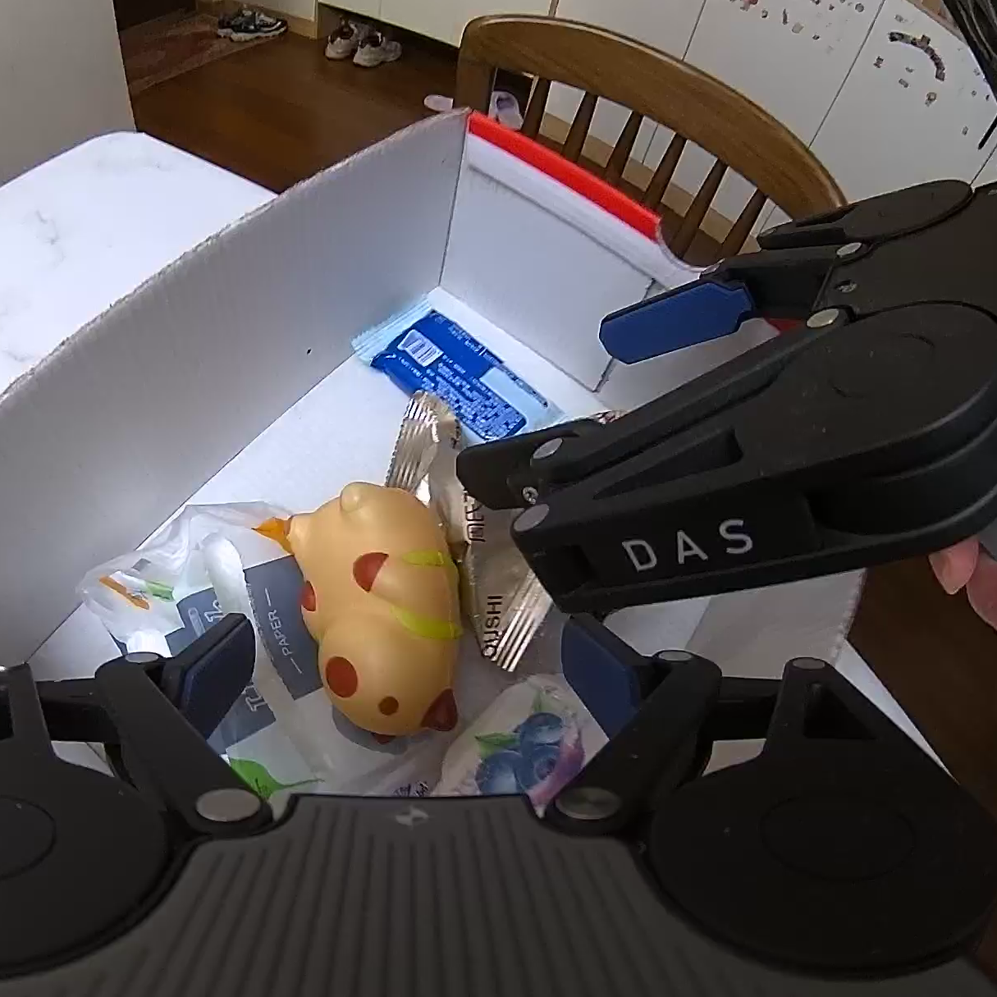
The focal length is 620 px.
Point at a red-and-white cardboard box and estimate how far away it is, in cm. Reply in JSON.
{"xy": [221, 383], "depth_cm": 21.6}
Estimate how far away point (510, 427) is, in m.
0.259
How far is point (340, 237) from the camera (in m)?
0.219
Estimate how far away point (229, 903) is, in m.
0.044
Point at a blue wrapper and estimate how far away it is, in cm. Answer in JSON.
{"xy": [422, 350], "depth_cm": 27.4}
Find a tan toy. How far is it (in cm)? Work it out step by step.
Position in the image: (381, 610)
Opposite edges: (353, 482), (413, 732)
Apparent span = √((413 - 353)² + (732 - 482)²) = 257 px
Actual span ≈ 7.4 cm
Distance from the camera = focal length × actual span / apparent span = 620 × 7.4 / 257 = 17.9 cm
